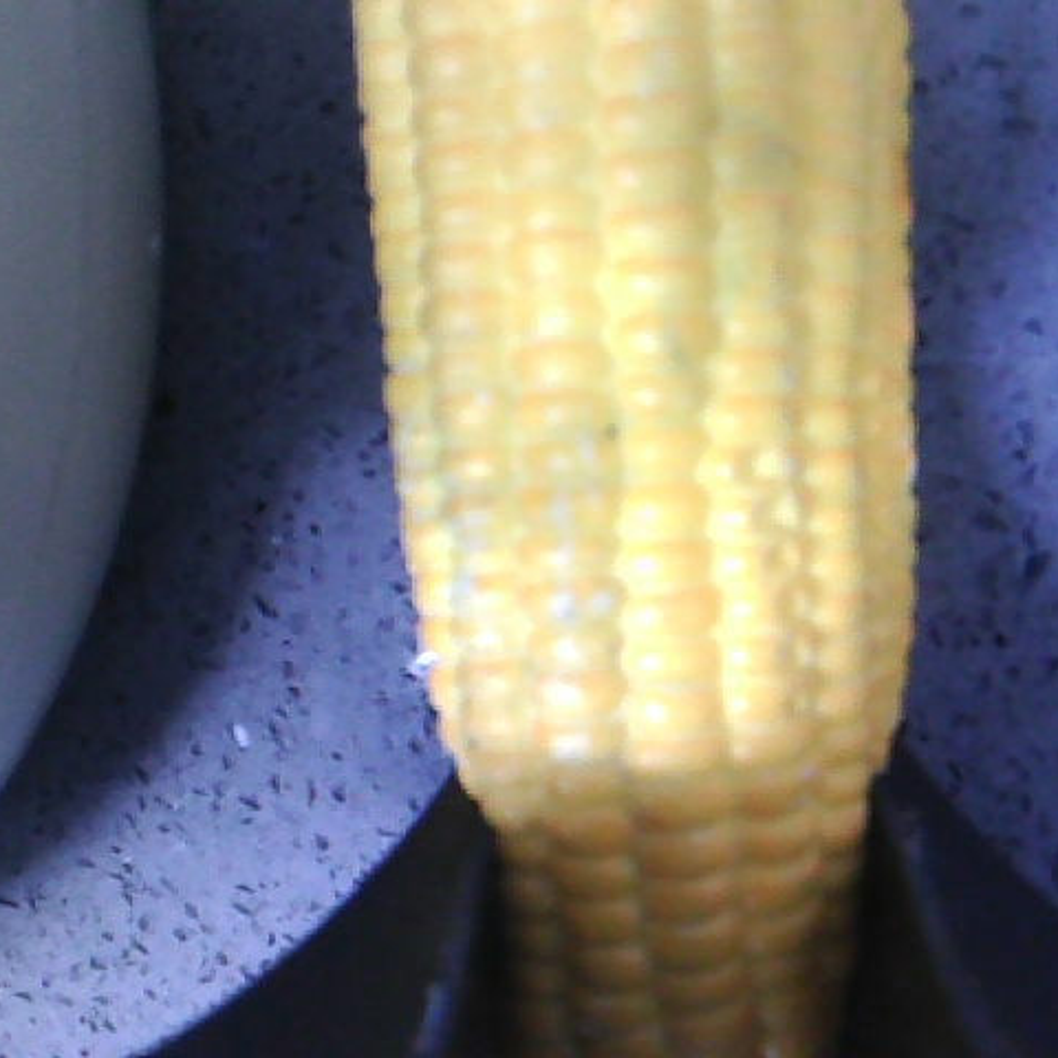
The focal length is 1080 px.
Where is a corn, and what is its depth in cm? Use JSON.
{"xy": [646, 441], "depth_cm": 7.9}
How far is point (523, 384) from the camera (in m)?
0.080
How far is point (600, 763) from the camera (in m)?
0.083
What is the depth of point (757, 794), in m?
0.084
